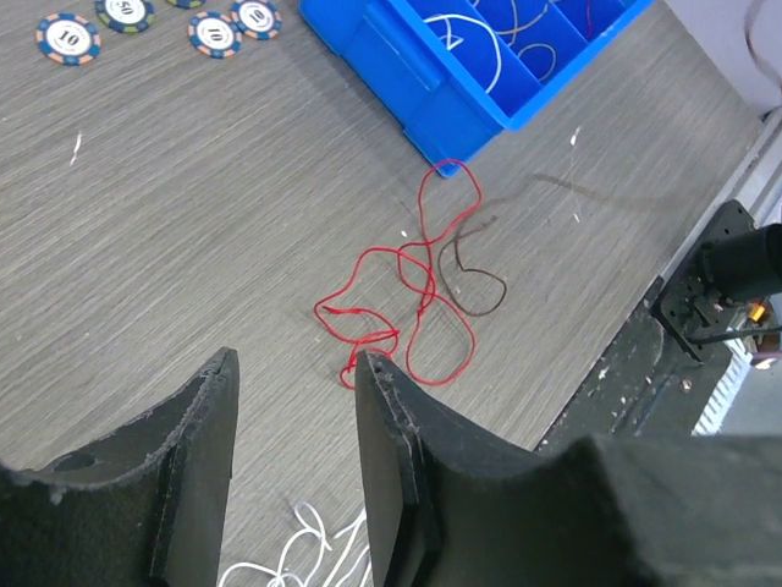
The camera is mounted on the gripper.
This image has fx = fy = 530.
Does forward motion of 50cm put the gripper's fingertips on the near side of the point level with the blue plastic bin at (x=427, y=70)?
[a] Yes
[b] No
b
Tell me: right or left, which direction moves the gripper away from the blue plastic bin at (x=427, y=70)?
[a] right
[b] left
b
